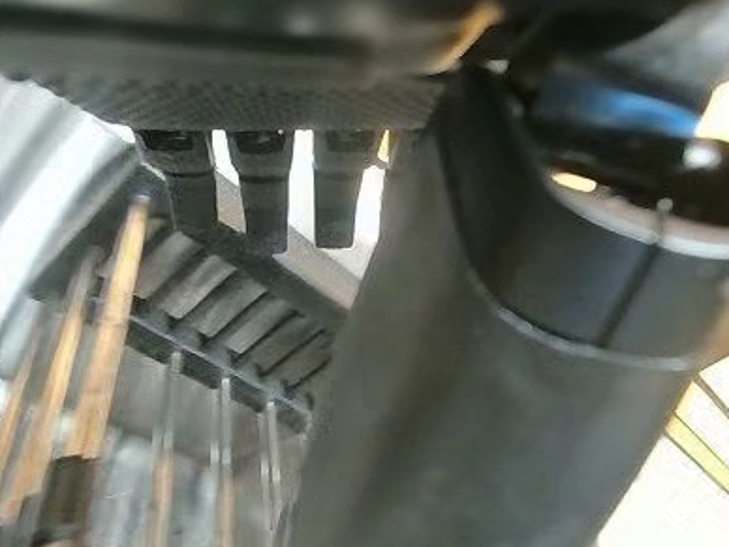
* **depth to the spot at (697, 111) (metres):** 0.056
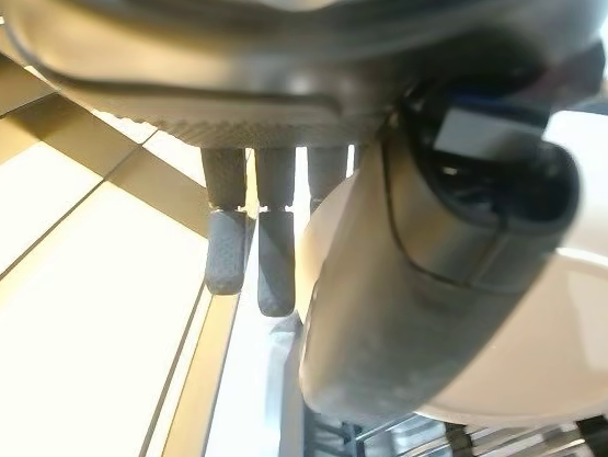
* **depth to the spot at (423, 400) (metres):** 0.086
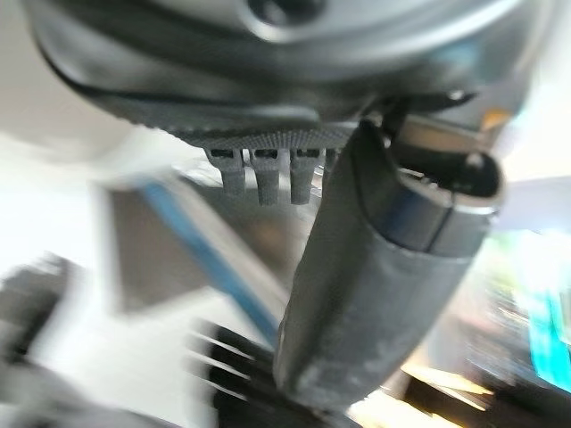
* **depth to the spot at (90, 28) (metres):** 0.042
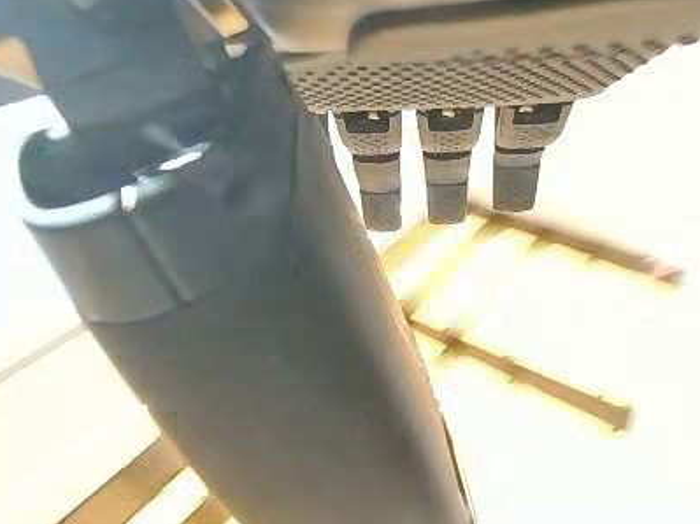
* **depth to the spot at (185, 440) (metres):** 0.064
